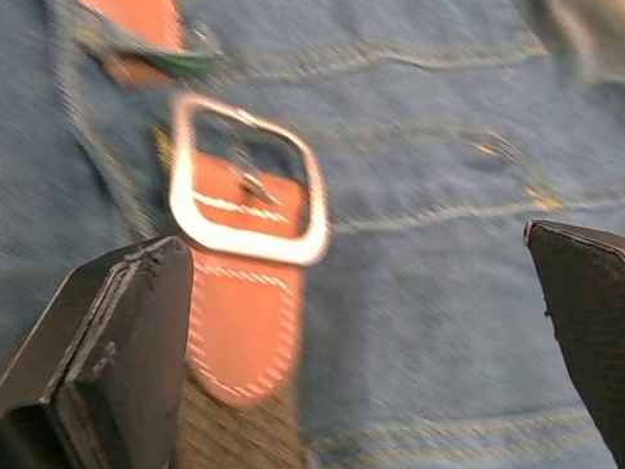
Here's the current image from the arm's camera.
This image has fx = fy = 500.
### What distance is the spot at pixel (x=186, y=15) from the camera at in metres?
0.164 meters

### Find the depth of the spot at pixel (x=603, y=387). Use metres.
0.077 meters

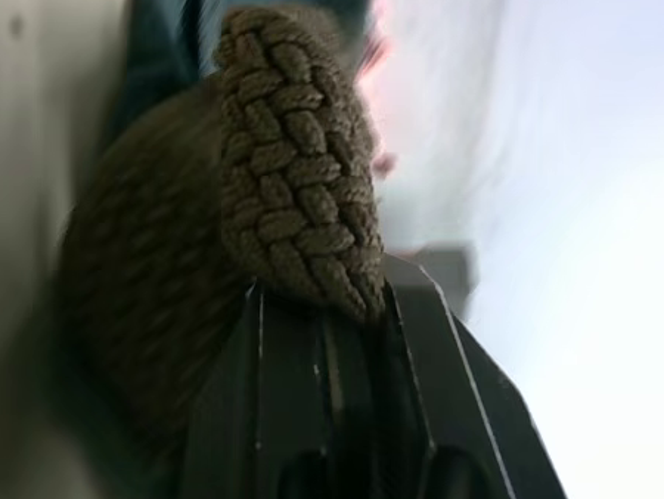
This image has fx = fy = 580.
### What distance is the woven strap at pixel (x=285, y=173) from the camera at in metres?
0.072 meters

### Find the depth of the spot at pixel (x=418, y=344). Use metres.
0.066 meters

